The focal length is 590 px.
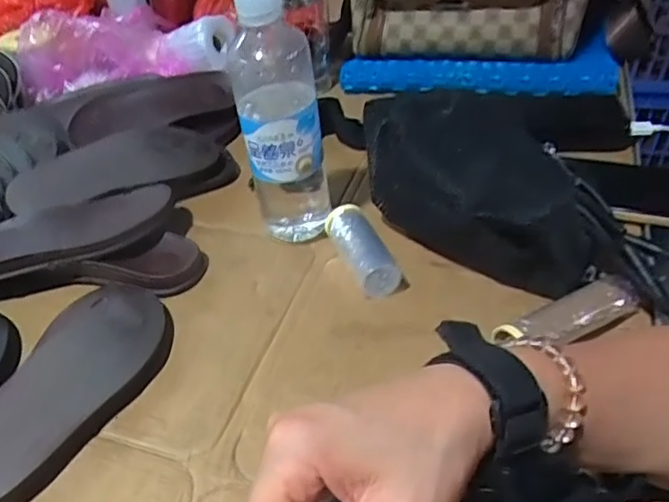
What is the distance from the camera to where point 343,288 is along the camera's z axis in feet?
1.572

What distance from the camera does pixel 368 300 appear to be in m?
0.468

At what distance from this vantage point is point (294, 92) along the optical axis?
489mm

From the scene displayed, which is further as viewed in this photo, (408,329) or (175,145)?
(175,145)

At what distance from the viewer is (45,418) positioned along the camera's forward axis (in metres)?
0.362

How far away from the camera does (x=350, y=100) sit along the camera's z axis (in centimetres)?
77.6

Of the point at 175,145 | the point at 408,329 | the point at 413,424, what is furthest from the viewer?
the point at 175,145

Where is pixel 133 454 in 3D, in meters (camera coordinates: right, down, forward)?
(-0.130, 0.131, 0.358)

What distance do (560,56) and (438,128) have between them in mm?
307

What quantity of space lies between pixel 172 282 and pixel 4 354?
5.60 inches

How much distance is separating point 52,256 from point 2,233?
0.074 m

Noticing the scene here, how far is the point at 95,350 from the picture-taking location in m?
0.412

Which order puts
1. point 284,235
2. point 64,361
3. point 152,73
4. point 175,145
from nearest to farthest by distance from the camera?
point 64,361 < point 284,235 < point 175,145 < point 152,73

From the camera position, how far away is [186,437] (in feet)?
1.208

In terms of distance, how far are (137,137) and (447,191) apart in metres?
0.337

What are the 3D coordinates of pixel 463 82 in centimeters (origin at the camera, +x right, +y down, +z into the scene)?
(14.7, -19.5, 73.0)

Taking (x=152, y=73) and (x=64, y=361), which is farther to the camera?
(x=152, y=73)

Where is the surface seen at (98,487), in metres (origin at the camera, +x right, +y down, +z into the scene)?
(-0.146, 0.147, 0.341)

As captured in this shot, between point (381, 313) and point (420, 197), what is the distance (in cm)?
9.6

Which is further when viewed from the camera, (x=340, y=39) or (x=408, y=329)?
(x=340, y=39)

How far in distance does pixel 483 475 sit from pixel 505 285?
0.847ft

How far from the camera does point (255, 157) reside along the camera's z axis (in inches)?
18.68

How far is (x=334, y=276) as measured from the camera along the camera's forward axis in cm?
49.3
